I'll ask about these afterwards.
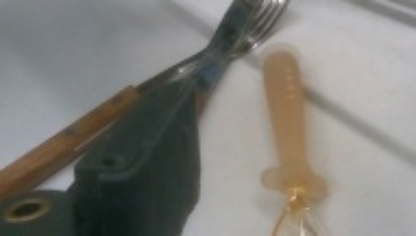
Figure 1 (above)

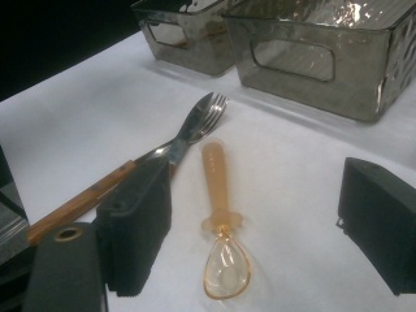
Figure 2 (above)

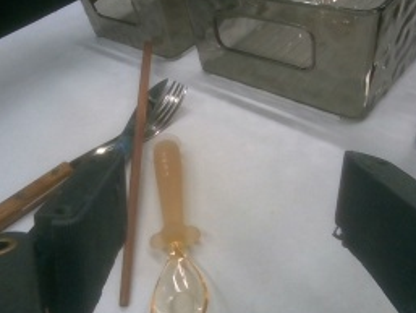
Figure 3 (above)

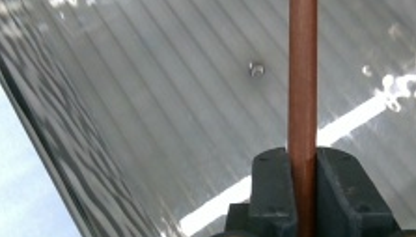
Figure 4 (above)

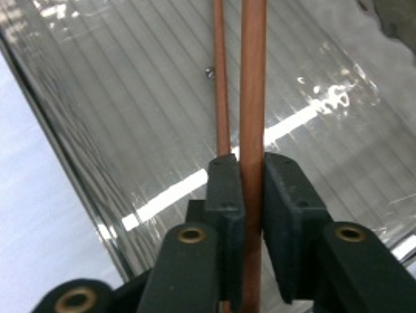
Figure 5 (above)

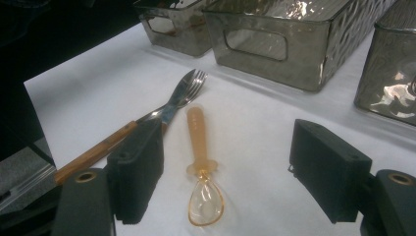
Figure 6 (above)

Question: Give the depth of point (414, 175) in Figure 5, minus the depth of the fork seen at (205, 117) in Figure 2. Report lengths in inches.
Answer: -4.1 in

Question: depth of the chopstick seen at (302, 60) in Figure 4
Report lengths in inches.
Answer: 3.5 in

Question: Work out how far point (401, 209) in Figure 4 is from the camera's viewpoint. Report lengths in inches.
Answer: 6.1 in

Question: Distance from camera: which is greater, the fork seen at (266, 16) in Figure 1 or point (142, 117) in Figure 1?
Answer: The fork seen at (266, 16) in Figure 1

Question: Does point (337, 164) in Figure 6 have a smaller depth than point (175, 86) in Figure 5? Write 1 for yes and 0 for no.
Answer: 1

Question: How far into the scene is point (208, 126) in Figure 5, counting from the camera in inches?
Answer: 7.2 in

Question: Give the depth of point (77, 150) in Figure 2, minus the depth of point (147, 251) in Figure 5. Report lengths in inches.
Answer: 5.9 in

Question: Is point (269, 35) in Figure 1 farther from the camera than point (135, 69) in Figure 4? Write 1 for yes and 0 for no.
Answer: 1

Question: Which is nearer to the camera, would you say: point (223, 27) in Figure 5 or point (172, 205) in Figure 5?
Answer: Point (172, 205) in Figure 5

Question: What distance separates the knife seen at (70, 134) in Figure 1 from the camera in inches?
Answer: 9.8 in

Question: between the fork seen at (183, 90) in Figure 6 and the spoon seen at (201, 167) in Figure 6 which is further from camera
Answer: The fork

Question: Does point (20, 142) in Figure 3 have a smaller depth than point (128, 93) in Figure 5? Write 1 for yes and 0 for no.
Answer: 0

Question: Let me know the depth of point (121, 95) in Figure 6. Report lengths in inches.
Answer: 12.3 in

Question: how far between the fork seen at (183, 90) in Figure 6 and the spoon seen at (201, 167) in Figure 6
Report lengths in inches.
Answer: 4.8 in

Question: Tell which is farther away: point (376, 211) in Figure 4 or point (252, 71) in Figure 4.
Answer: Point (252, 71) in Figure 4

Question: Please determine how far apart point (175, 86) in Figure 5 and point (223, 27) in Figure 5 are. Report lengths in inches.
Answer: 1.9 in

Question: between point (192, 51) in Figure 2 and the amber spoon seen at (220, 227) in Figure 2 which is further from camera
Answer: Point (192, 51) in Figure 2

